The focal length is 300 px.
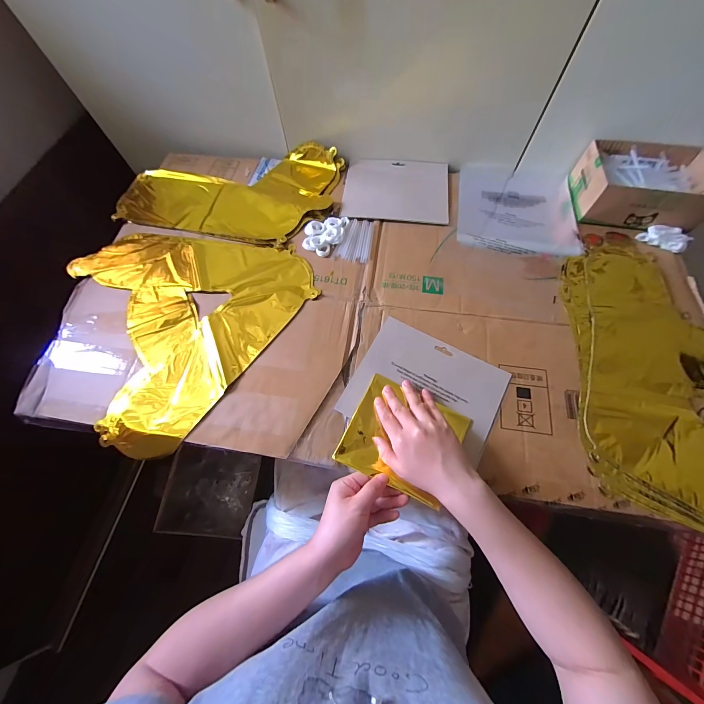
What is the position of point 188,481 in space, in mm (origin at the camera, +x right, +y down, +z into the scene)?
(-457, 362, 825)

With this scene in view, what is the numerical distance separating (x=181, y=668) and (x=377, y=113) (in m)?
0.816

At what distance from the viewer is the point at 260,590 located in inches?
12.39

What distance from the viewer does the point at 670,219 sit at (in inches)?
19.35

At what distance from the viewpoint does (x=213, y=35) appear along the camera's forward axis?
0.826 m

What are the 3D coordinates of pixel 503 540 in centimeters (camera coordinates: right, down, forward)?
(15.0, 18.7, 29.3)

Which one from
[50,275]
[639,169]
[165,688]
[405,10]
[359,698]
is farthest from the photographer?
[50,275]

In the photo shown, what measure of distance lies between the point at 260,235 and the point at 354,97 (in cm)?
29.4

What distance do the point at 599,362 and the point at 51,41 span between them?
117.0cm

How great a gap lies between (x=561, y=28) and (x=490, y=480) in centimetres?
62.7

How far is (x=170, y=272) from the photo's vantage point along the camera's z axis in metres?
0.500

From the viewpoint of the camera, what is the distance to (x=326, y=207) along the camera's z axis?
0.546 metres

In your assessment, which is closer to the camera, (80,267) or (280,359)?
(280,359)

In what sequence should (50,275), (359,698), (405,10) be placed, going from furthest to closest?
(50,275) → (405,10) → (359,698)

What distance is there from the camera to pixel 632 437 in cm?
37.4

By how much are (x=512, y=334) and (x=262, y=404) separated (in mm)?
378

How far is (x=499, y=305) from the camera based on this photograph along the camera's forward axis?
461 millimetres

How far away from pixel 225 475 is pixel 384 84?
1.014 metres

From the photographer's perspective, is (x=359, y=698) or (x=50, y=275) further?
(x=50, y=275)

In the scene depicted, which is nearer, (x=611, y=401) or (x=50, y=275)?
(x=611, y=401)

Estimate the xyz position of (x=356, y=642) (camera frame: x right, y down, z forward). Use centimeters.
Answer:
(0.5, 27.5, 27.9)

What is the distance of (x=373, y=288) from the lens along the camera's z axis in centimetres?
48.1

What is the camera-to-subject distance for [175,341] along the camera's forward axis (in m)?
0.447
